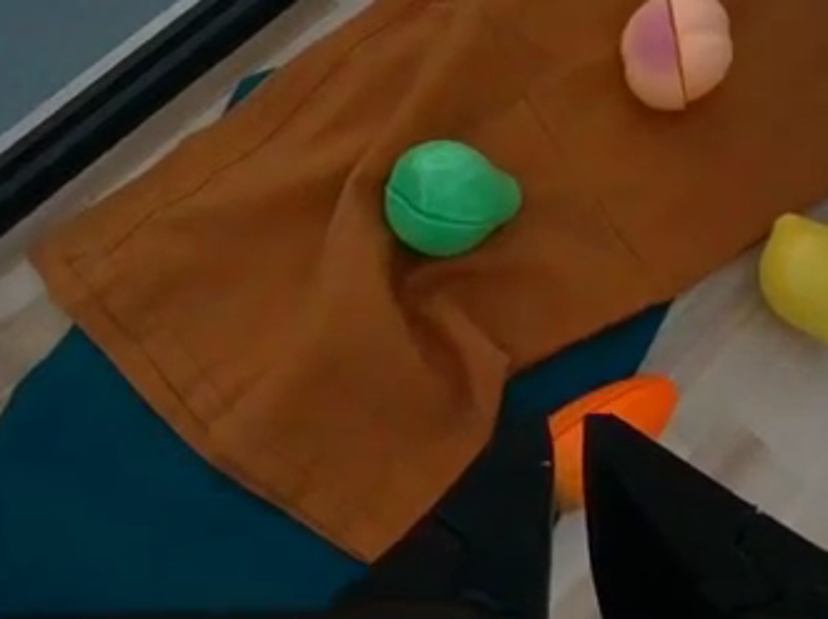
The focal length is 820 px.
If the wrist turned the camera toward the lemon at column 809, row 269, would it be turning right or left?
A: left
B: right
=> B: right
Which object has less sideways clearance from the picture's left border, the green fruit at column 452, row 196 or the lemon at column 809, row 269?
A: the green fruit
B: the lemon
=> A: the green fruit
